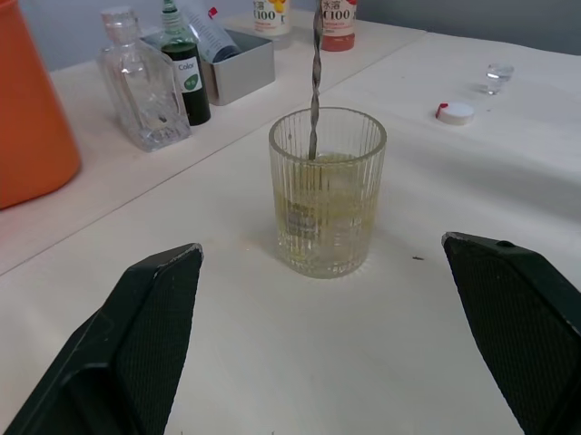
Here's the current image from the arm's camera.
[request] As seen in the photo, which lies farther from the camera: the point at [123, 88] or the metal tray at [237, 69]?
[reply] The metal tray at [237, 69] is more distant.
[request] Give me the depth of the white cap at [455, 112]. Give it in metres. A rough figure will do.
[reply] Depth: 0.39 metres.
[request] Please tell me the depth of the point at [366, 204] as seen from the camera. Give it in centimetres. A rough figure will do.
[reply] Estimated at 22 centimetres.
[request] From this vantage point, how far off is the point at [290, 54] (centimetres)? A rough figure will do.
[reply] The camera is 58 centimetres from the point at [290, 54].
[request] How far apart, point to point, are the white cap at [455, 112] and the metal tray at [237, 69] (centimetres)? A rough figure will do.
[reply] Close to 26 centimetres.
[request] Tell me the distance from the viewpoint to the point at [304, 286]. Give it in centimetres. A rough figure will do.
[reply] I'd estimate 24 centimetres.
